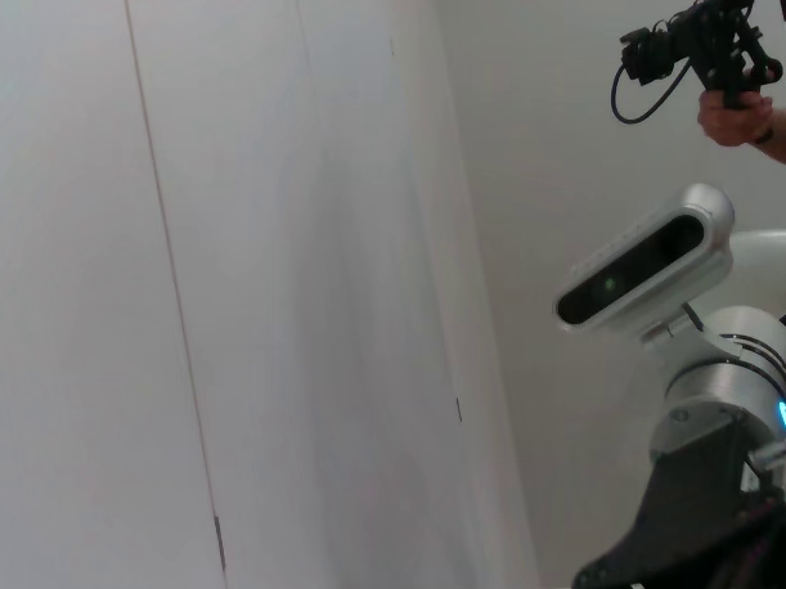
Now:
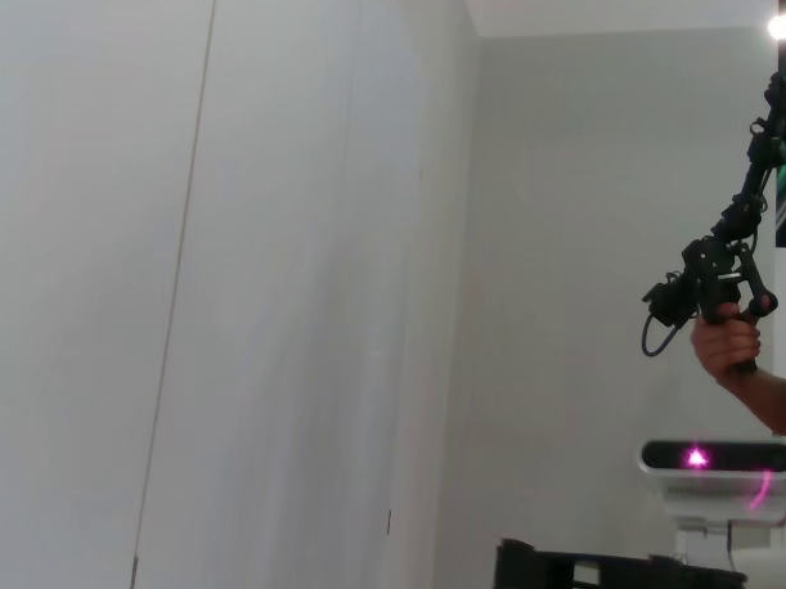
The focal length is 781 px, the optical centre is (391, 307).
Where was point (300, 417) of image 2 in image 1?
[341, 333]
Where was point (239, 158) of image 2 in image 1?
[193, 79]
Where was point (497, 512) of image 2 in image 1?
[563, 371]
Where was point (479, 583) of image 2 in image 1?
[563, 442]
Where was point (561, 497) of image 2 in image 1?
[624, 338]
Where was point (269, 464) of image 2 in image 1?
[323, 389]
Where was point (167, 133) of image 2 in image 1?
[104, 70]
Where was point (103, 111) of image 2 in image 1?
[23, 63]
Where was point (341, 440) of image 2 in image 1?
[389, 345]
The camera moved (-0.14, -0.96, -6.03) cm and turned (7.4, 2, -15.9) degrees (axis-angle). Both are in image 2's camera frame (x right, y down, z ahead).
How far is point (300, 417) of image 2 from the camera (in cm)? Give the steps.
Match in image 1: (341, 333)
Lens distortion: small
Corrected for the turn = (341, 333) rotated by (-7.4, -2, 15.9) degrees = (294, 415)
Parallax in x = 294 - 300 = -6 px, too small to triangulate
Estimated depth ≈ 100.2 cm
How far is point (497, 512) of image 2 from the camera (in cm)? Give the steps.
Match in image 1: (563, 371)
Lens distortion: small
Corrected for the turn = (563, 371) rotated by (-7.4, -2, 15.9) degrees = (500, 514)
Parallax in x = 500 - 497 = 3 px, too small to triangulate
Estimated depth ≈ 172.0 cm
